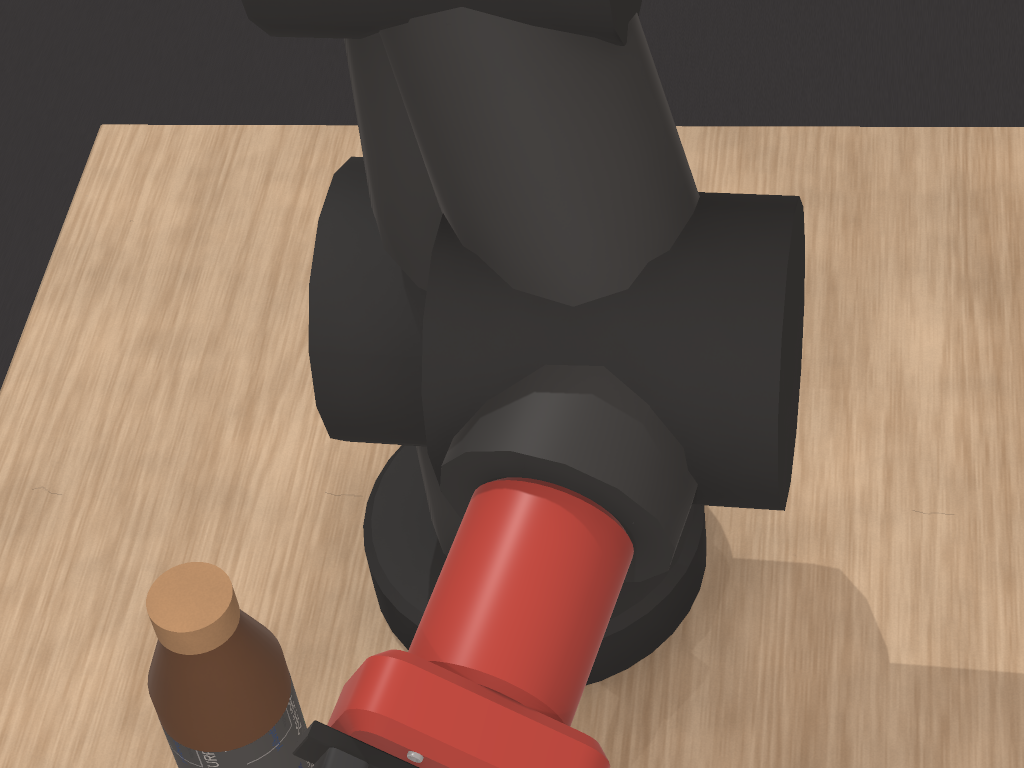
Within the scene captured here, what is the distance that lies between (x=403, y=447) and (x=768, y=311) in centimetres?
27.2

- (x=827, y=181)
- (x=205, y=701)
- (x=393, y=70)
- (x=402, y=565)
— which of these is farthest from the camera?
(x=827, y=181)

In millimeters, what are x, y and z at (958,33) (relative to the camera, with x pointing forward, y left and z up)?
(2063, -423, 332)

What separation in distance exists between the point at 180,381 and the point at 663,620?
276 mm

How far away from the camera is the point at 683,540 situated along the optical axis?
0.88 meters

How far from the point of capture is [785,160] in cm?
107.4

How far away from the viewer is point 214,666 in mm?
749

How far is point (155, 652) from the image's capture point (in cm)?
76.4

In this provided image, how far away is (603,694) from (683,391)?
0.706ft

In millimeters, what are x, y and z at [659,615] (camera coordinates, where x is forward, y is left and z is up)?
(868, -59, -92)

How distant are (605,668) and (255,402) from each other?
23.0 cm

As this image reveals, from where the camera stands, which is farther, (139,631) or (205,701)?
(139,631)

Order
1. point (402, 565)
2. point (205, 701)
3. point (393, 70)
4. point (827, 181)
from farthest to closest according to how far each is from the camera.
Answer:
1. point (827, 181)
2. point (402, 565)
3. point (205, 701)
4. point (393, 70)

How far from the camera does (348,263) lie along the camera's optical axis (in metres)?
0.77

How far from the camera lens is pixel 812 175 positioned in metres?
1.06

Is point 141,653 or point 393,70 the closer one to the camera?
point 393,70

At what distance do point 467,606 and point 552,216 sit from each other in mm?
126

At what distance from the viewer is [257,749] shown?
775 millimetres

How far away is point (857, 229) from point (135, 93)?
4.061ft

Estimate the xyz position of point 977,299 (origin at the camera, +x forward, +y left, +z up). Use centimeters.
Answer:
(99.7, -21.3, 3.9)

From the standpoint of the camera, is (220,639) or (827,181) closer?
(220,639)

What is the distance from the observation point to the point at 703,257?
0.70m

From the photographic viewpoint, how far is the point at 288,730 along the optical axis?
785mm
